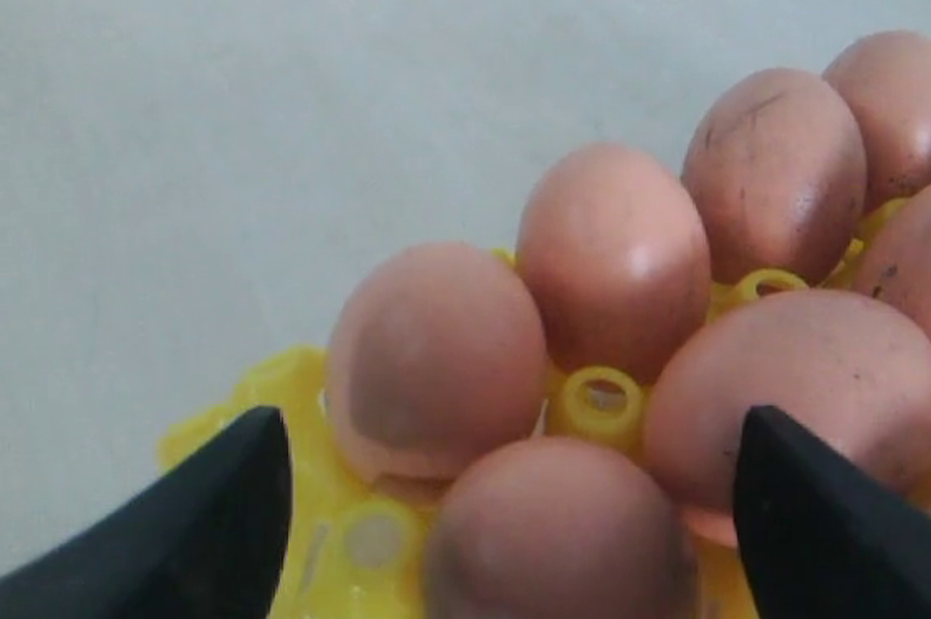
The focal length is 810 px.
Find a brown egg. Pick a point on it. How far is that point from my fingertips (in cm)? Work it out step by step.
Where the fingertips would meet: pixel (520, 459), depth: about 12.0 cm
Brown egg: pixel (776, 161), depth: about 18.4 cm
Ahead = object depth - fingertip depth = 18.4 - 12.0 = 6.4 cm
Right of the fingertips: about 5.7 cm
Down from the fingertips: about -5.0 cm
Straight-line distance = sqrt(ahead^2 + right^2 + down^2) = sqrt(6.4^2 + 5.7^2 + (-5.0)^2) = 9.9 cm
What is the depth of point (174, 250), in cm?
25.2
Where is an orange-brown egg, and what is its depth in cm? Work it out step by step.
Pixel: (436, 351)
Opposite edges: (435, 244), (435, 480)
Apparent size = 480 - 244 = 236 px
Actual size: about 4.4 cm
Distance = focal length * actual size / apparent size = 810 * 4.4 / 236 = 15.1 cm
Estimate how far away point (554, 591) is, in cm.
10.9
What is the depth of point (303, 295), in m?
0.24
